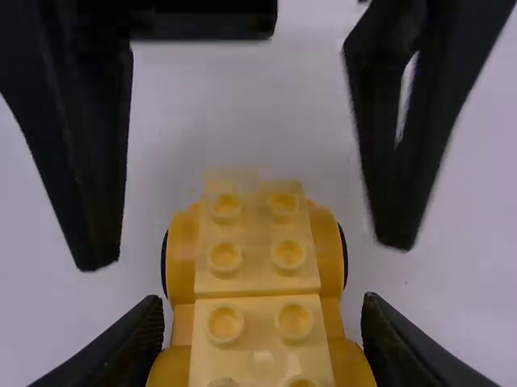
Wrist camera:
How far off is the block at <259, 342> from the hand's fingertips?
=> about 26 millimetres
